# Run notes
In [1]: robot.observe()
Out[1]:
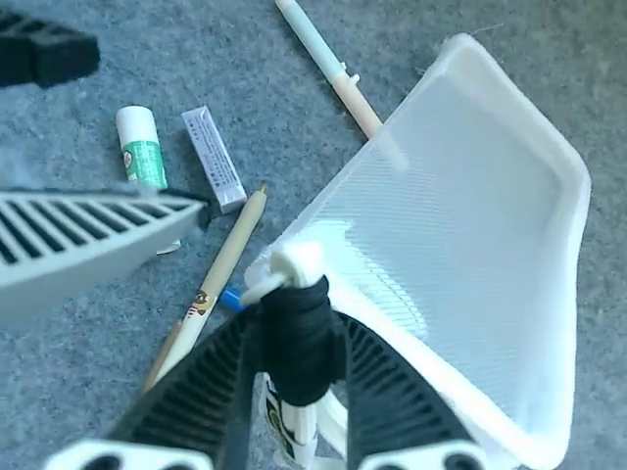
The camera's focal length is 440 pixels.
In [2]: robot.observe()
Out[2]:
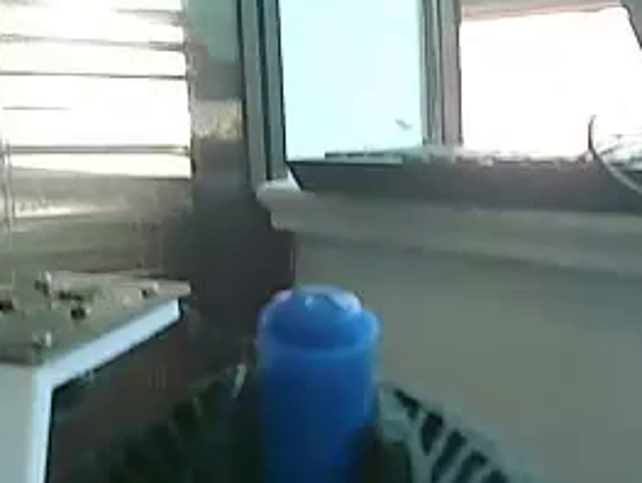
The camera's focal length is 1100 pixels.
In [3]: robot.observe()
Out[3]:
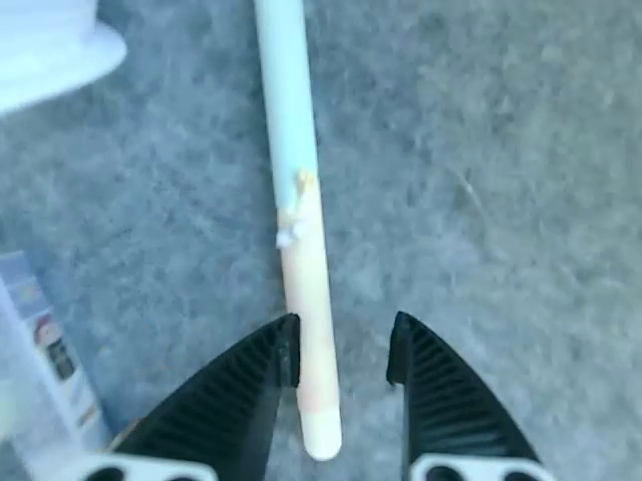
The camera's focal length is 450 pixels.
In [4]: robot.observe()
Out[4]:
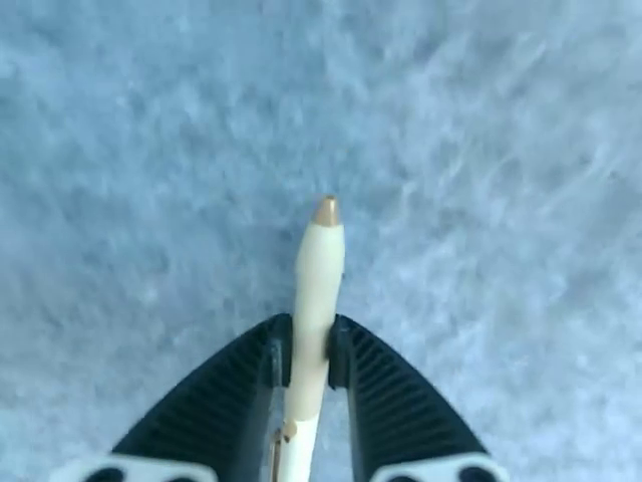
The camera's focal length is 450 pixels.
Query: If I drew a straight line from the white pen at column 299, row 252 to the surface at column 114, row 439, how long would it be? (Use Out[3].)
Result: 7.7 centimetres
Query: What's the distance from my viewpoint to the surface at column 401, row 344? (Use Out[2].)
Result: 70.2 centimetres
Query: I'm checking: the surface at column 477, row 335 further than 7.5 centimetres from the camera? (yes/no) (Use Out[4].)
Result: yes
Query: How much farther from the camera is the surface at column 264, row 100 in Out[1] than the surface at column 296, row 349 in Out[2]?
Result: 15.6 centimetres
